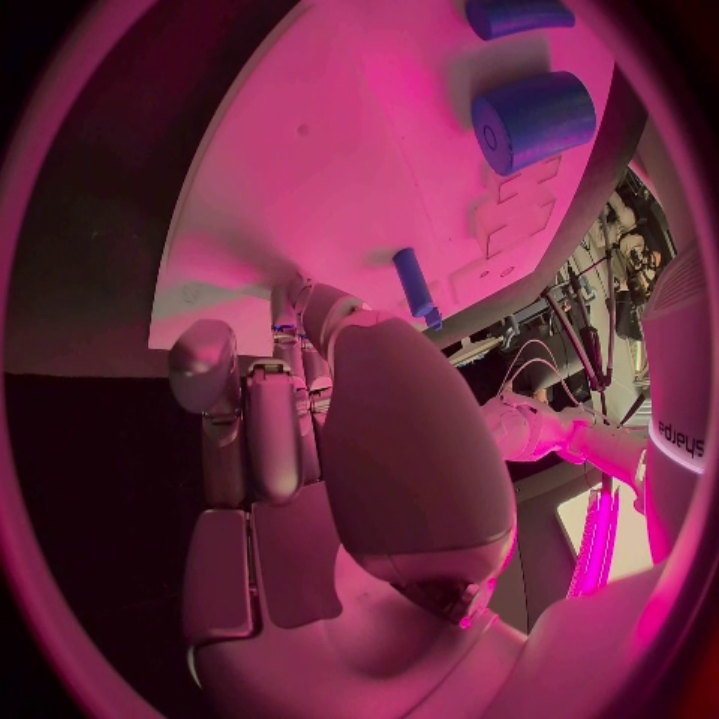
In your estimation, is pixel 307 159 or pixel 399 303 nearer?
pixel 307 159

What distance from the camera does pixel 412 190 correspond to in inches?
4.02

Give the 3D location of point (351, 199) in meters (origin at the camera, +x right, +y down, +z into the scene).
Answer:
(-0.002, -0.071, 0.099)

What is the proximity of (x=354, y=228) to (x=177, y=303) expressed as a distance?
13.2cm

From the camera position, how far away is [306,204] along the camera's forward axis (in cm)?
9.3

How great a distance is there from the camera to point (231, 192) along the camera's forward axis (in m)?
0.071

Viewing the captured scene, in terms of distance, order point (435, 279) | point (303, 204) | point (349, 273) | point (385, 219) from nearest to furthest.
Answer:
point (303, 204), point (385, 219), point (349, 273), point (435, 279)

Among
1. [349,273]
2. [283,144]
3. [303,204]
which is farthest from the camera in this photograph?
[349,273]

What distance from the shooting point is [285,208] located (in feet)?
0.298

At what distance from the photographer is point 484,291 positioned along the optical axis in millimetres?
284

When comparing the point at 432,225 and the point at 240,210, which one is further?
the point at 432,225

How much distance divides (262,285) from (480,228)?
0.174 m

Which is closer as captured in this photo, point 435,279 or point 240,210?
point 240,210

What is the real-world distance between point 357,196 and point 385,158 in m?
0.024

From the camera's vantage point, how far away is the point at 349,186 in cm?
9.1

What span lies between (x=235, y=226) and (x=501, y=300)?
50.8cm

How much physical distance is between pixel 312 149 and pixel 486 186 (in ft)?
0.387

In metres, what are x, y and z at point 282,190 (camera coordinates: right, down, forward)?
(-0.035, -0.066, 0.082)

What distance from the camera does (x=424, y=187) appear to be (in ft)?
0.332

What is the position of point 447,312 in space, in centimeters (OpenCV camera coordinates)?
(15.0, -6.1, 30.3)

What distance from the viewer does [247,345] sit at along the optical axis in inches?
7.69

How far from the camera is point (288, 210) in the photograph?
0.093 m

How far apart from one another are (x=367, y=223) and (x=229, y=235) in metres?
0.083
